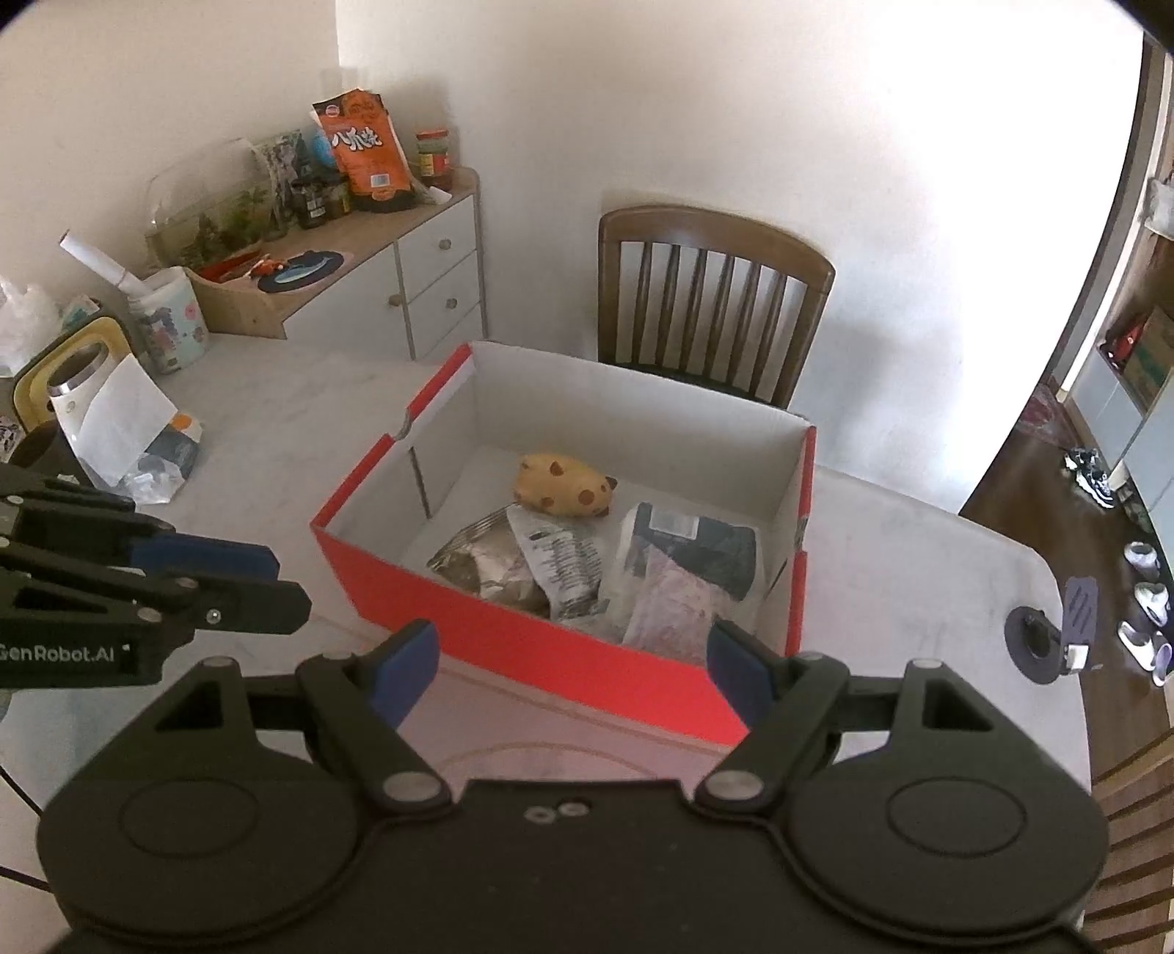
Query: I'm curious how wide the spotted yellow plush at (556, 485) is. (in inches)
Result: Probably around 1.8 in.
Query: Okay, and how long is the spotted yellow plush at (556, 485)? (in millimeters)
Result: Around 74 mm, longest side.
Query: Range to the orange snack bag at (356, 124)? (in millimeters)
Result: Looks like 751 mm.
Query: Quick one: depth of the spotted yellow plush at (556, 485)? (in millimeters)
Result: About 413 mm from the camera.
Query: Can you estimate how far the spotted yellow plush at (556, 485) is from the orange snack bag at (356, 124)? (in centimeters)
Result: approx 83.6 cm
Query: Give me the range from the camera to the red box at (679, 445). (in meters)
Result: About 0.424 m.
